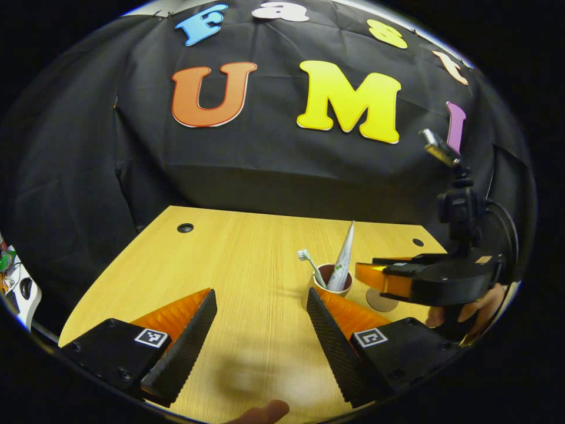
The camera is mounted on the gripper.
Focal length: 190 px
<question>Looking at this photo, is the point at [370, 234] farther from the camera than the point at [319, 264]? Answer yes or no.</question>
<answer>Yes</answer>
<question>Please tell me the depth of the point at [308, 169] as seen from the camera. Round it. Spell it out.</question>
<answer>Fifty-seven centimetres</answer>
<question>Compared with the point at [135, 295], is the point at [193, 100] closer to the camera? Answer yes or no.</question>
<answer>No</answer>
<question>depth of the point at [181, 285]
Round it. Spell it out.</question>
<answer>Thirty-two centimetres</answer>
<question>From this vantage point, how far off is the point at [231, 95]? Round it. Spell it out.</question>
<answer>Forty-seven centimetres</answer>
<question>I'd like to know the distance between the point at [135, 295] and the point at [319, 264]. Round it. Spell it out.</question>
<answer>Forty-five centimetres</answer>
